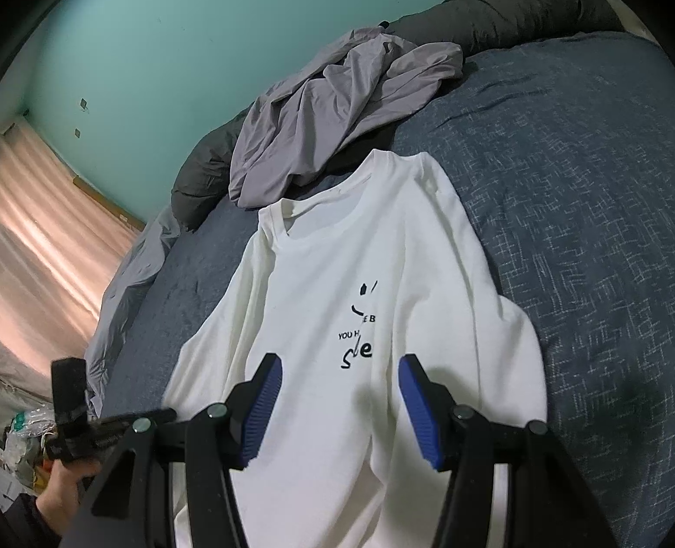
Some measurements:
Input: Depth to the spot at pixel x=504, y=140, please. Answer in a sentence.
Output: The estimated depth of the spot at pixel x=504, y=140 from the camera is 0.221m.
Input: Which is closer to where the photo was taken from, the spot at pixel x=331, y=319 or the spot at pixel x=493, y=269? Answer in a sentence.
Output: Of the two, the spot at pixel x=331, y=319 and the spot at pixel x=493, y=269, the one nearest the camera is the spot at pixel x=493, y=269.
Input: Along the viewing direction, how far away is the spot at pixel x=296, y=398? Answer in a sentence.
Output: The distance between the lens and the spot at pixel x=296, y=398 is 0.183m.
Input: From the camera's point of view, is the spot at pixel x=257, y=152 more than 1m away?
Output: No
Input: Camera-wise, the spot at pixel x=199, y=205 or the spot at pixel x=369, y=250, which is closer? Answer in a sentence.
Output: Of the two, the spot at pixel x=199, y=205 and the spot at pixel x=369, y=250, the one nearest the camera is the spot at pixel x=369, y=250.
Input: Between the spot at pixel x=369, y=250 and the spot at pixel x=199, y=205, how far is it? Answer in a sentence.
Output: The spot at pixel x=369, y=250 lies at a distance from the spot at pixel x=199, y=205 of about 0.846m.
